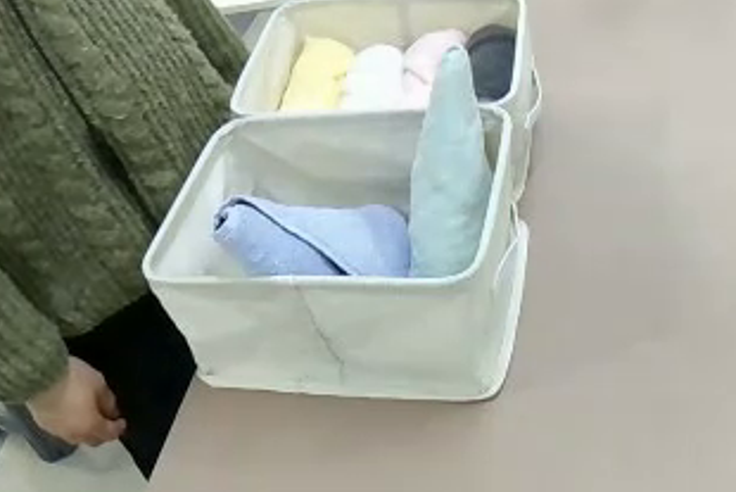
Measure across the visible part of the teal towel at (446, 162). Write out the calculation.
Real size ≈ 5.8 cm
Endpoints: (417, 161), (488, 165)
Size in the image = √((488 - 417)² + (165 - 161)²) = 71 px
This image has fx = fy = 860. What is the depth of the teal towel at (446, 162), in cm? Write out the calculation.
Depth = focal length × real size / size in the image = 860 × 5.8 / 71 = 70.3 cm
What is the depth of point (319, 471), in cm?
69.1
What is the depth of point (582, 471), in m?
0.63
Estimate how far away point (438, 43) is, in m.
0.91
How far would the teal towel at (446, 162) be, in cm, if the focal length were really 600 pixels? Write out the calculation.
Depth = focal length × real size / size in the image = 600 × 5.8 / 71 = 49.0 cm
